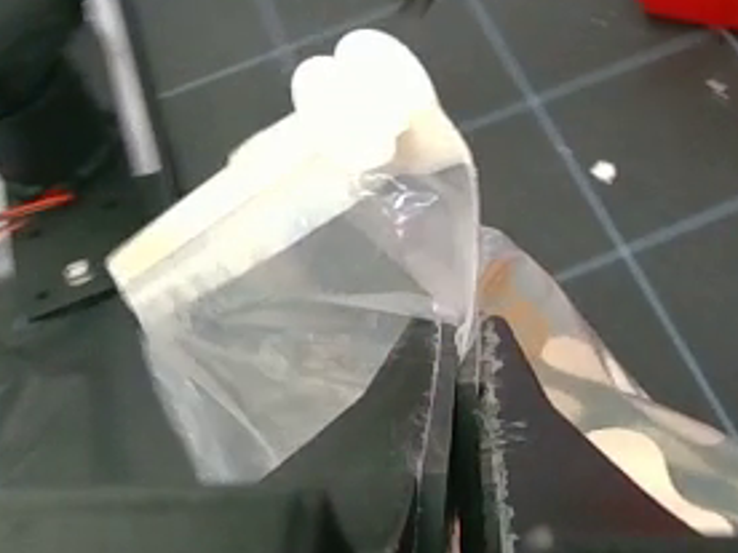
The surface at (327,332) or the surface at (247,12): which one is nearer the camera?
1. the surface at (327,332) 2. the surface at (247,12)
1.
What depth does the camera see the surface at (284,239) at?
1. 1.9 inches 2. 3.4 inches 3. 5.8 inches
3.
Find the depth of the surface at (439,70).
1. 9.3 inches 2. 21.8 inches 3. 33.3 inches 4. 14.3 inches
2.
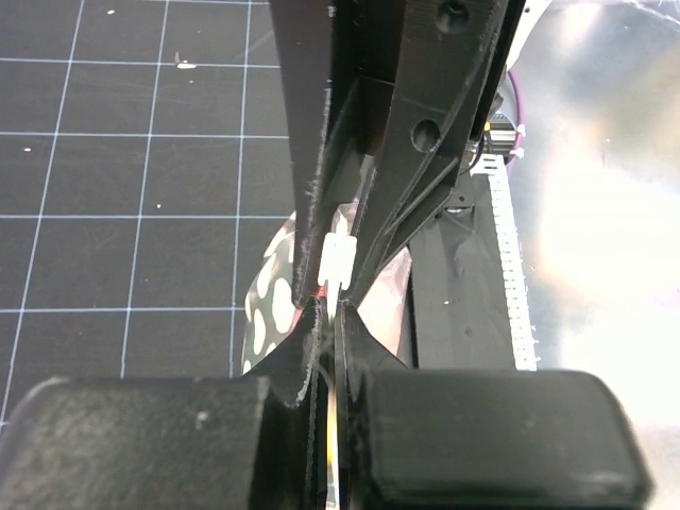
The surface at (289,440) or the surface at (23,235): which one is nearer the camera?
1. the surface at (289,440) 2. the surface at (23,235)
1.
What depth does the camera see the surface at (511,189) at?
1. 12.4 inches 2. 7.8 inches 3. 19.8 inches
3.
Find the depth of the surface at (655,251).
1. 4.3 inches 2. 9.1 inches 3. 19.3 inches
3.
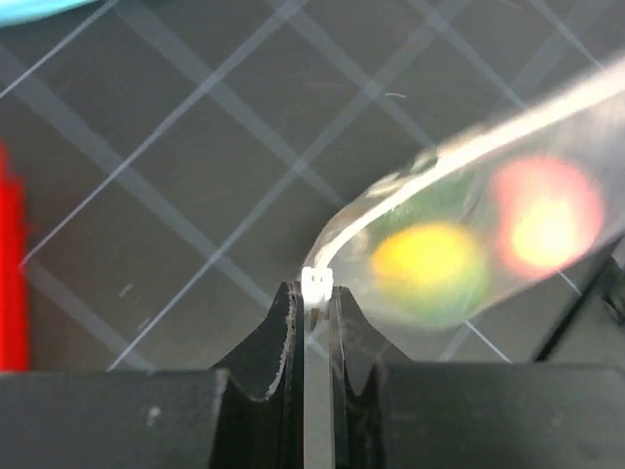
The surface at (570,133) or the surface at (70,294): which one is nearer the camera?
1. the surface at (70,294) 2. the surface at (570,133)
1.
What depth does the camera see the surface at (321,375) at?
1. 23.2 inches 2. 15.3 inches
2.
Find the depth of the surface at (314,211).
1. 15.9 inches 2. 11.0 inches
1.
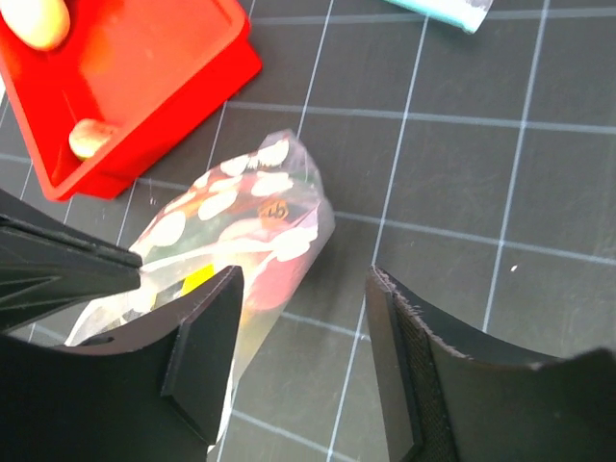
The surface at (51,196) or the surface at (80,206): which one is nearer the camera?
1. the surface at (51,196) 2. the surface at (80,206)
1.
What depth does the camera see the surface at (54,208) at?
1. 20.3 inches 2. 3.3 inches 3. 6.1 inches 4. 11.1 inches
1.
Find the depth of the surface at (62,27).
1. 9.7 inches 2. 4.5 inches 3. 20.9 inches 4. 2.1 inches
3.
